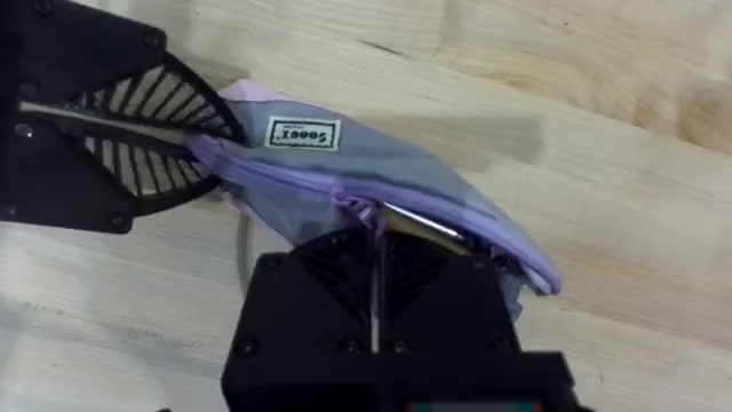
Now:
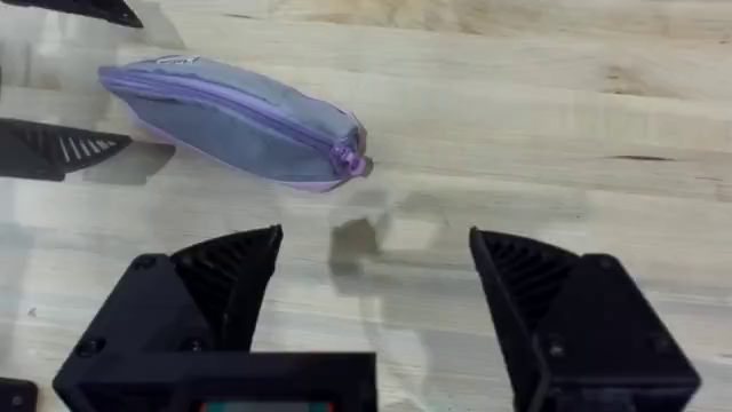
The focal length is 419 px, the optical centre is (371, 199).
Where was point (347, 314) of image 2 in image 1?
out of view
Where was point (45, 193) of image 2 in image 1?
[48, 258]
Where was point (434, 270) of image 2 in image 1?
out of view
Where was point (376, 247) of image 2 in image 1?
hidden
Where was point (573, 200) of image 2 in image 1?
out of view
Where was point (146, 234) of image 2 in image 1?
[200, 336]
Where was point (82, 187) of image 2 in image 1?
[109, 257]
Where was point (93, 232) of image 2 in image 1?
[119, 324]
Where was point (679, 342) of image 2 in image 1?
out of view
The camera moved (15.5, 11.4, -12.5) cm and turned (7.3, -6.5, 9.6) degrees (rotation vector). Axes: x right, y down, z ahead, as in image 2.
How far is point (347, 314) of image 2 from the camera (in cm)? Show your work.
Same point in image 1: out of view, so can't triangulate
Depth by eye ≈ 39.9 cm
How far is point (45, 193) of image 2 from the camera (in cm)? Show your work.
Same point in image 1: (48, 258)
Lens distortion: small
Without the rotation = (48, 258) rotated by (-7.3, 6.5, -9.6) degrees = (126, 355)
Parallax in y = 355 - 193 = 162 px
Pixels from centre = 355 - 199 = 156 px
Depth = (focal length × move down - pixels from centre × move ahead) / parallax = (419 × 11.4 - 156 × (-12.5)) / 162 = (4776.6 - (-1950)) / 162 = 6726.6 / 162 = 41.5 cm
